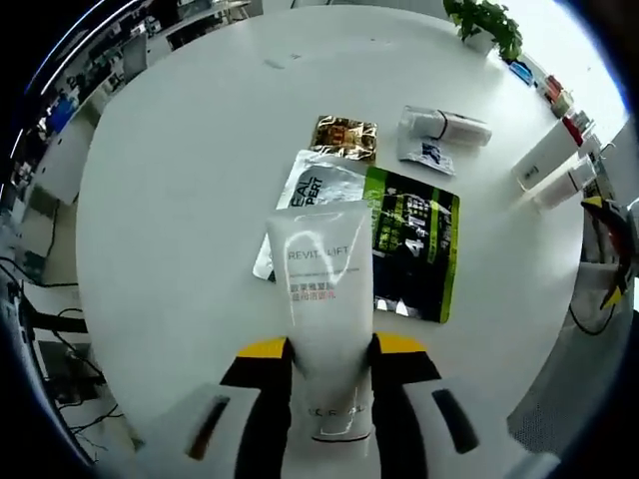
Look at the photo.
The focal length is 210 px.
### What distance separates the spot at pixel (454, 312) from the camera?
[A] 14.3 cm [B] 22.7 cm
[A]

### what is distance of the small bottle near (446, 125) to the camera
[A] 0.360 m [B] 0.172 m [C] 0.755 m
[B]

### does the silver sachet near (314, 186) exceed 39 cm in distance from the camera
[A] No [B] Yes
[A]

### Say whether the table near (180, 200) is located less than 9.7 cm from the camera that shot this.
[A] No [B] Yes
[A]

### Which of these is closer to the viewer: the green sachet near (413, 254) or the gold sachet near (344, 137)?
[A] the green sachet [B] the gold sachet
[A]

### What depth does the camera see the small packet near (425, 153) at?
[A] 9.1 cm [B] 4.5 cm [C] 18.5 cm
[C]

